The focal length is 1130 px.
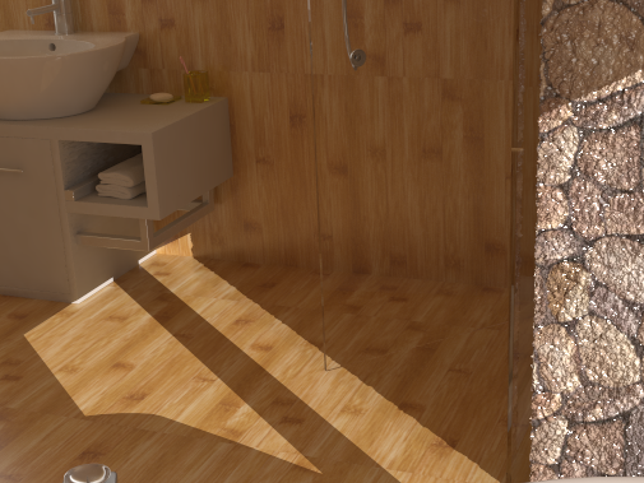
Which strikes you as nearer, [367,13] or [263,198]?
[367,13]

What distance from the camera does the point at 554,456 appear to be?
2276mm

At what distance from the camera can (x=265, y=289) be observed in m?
3.63

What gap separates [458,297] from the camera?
123 inches

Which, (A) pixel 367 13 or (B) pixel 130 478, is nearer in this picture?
(B) pixel 130 478

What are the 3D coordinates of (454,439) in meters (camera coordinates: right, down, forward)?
(0.31, 0.47, 2.65)

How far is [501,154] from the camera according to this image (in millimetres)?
3060

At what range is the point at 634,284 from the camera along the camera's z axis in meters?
2.10

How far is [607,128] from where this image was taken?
2029mm

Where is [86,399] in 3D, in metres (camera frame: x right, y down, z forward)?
(-0.61, 0.41, 2.94)

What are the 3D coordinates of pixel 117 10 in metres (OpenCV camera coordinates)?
(-0.67, -0.76, 3.76)

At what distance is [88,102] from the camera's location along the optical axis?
11.7ft

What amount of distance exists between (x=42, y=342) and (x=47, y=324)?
135 mm

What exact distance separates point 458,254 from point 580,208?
100cm

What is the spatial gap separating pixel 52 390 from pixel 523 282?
4.62 ft

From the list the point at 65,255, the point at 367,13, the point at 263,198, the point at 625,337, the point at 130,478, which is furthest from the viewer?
the point at 263,198

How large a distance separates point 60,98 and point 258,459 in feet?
4.70

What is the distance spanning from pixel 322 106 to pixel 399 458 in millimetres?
863

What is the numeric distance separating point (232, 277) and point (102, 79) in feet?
2.50

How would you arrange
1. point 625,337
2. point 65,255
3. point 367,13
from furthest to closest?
point 65,255 → point 367,13 → point 625,337

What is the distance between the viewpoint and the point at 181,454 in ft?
8.67

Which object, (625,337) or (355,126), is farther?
(355,126)

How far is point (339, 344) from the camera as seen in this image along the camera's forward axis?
2.97 metres
